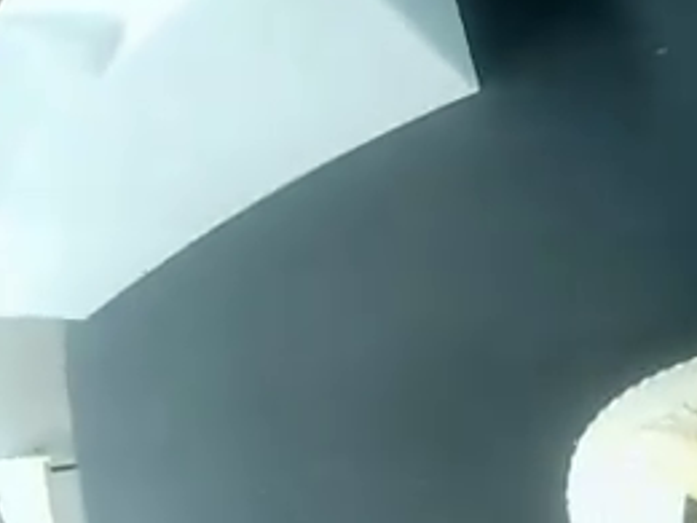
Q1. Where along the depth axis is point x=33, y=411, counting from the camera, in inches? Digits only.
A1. 44.5

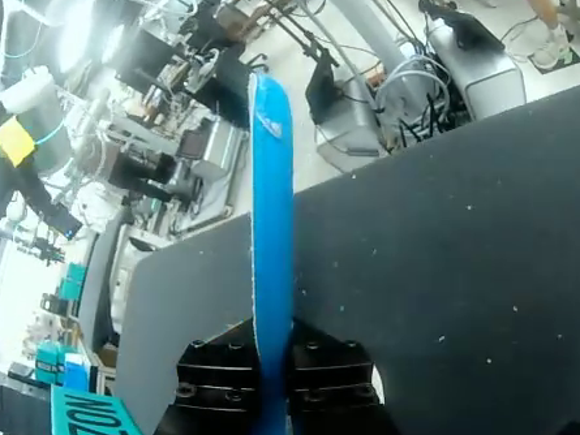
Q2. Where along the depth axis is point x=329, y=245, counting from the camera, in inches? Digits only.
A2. 8.4

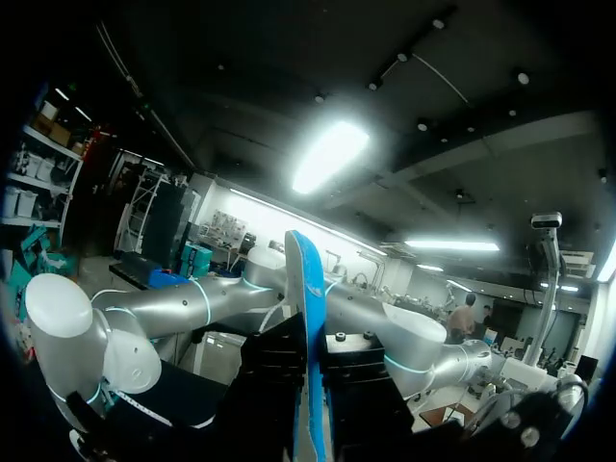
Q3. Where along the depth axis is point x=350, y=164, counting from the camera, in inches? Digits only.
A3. 101.1

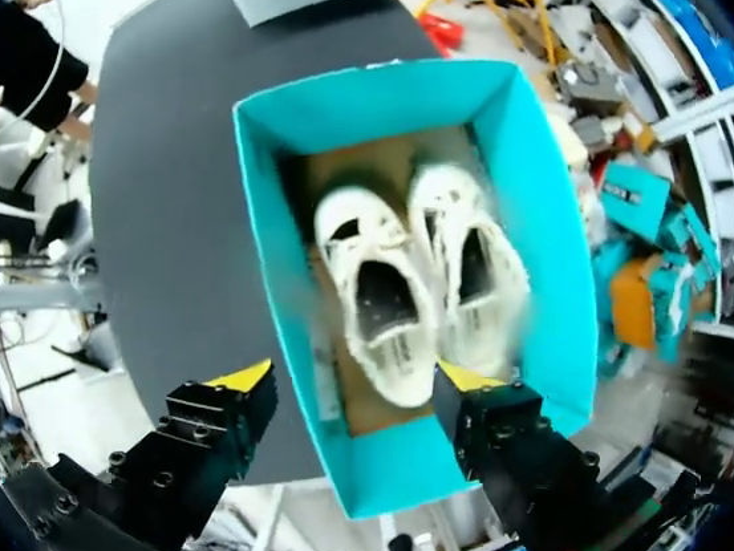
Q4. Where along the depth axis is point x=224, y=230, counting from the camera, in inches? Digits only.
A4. 13.3

